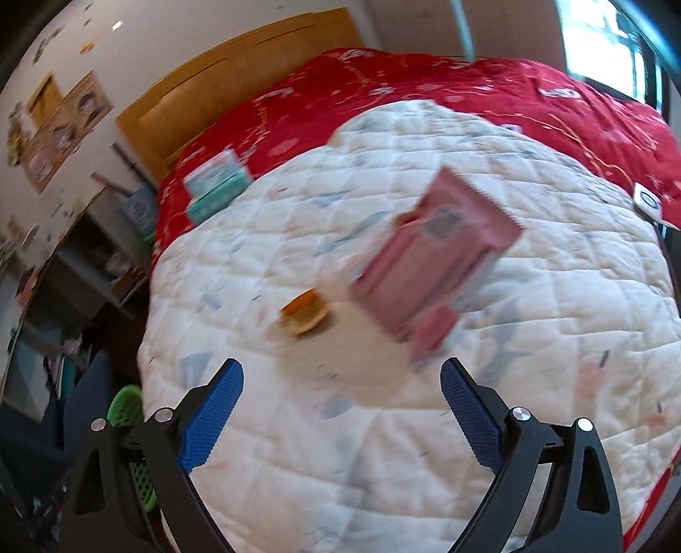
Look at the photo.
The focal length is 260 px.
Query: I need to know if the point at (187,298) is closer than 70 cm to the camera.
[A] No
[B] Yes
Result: B
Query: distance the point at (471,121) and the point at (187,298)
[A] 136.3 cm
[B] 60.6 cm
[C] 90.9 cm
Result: B
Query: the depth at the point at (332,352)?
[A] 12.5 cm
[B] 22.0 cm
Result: B
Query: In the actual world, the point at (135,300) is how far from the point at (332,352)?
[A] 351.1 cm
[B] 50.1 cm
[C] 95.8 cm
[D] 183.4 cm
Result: D
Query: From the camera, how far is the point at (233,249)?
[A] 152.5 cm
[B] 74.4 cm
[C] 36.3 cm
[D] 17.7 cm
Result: C
